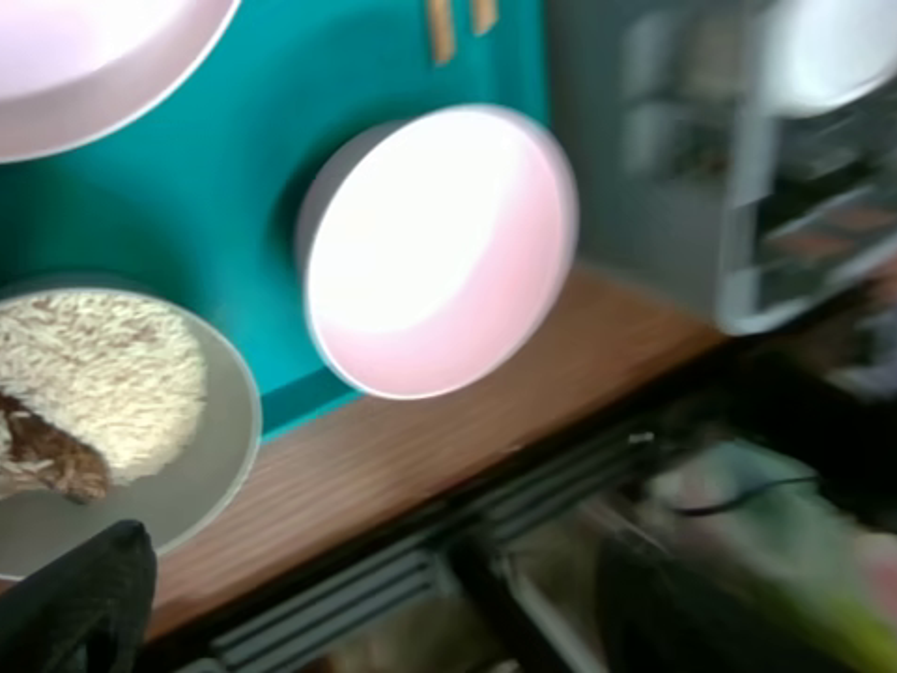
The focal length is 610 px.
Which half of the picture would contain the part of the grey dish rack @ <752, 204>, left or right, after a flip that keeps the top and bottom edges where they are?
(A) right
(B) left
B

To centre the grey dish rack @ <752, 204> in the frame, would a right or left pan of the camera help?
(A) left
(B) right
B

